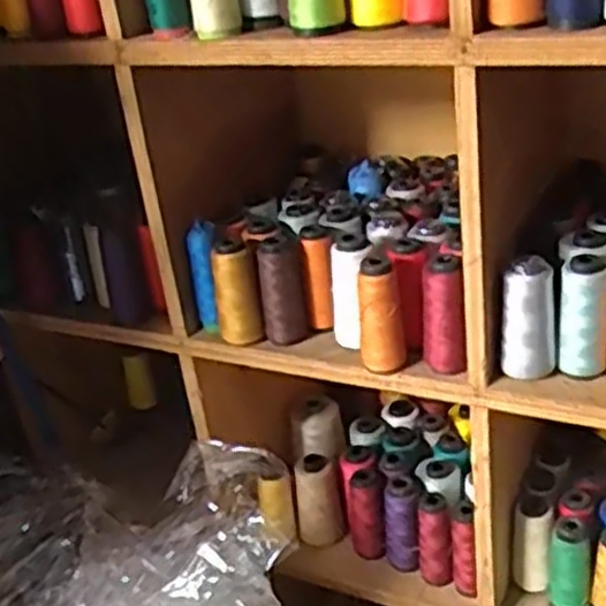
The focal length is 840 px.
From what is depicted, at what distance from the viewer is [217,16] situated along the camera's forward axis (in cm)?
73.0

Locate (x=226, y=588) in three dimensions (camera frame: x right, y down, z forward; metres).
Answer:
(-0.078, 0.289, 0.857)

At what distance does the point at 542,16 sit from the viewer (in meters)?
0.62

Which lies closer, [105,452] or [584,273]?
[584,273]

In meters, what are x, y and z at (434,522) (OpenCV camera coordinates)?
(0.149, 0.247, 0.943)

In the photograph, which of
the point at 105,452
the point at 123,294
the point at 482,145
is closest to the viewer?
the point at 482,145

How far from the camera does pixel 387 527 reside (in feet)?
3.25

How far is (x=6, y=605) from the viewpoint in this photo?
3.254 ft

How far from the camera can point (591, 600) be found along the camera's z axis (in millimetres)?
874

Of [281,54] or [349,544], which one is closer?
[281,54]

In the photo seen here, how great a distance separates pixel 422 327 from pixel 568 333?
143 mm

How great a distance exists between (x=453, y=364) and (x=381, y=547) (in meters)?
0.33

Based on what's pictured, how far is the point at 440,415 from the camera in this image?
3.566ft

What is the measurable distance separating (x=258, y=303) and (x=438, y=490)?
316 mm

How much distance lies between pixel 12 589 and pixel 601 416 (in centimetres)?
70.3

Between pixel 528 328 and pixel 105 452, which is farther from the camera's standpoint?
pixel 105 452

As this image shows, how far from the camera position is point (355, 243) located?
83.1 cm

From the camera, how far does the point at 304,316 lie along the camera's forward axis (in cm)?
88.7

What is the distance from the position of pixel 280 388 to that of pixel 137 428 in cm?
33.8

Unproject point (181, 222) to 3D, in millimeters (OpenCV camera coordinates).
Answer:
(-130, -86, 902)

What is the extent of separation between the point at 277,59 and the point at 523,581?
23.96 inches

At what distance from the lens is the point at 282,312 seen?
2.875 ft

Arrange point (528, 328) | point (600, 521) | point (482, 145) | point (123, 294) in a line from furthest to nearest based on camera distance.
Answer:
point (123, 294)
point (600, 521)
point (528, 328)
point (482, 145)
